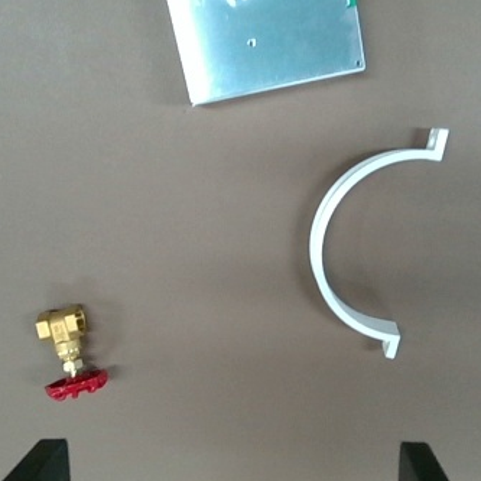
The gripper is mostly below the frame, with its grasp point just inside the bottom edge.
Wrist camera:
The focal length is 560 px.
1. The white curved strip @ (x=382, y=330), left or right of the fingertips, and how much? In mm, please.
Should be 108 mm right.
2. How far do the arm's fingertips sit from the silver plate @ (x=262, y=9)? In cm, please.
About 33 cm from the silver plate @ (x=262, y=9).
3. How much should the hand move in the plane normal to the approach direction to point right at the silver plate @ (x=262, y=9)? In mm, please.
The gripper should go 5 mm right and 217 mm up.
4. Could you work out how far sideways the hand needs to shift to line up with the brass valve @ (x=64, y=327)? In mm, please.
It's 161 mm left.
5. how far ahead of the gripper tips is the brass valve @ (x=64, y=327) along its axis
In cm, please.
The brass valve @ (x=64, y=327): 30 cm.
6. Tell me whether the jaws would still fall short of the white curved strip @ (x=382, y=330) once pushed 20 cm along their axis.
yes
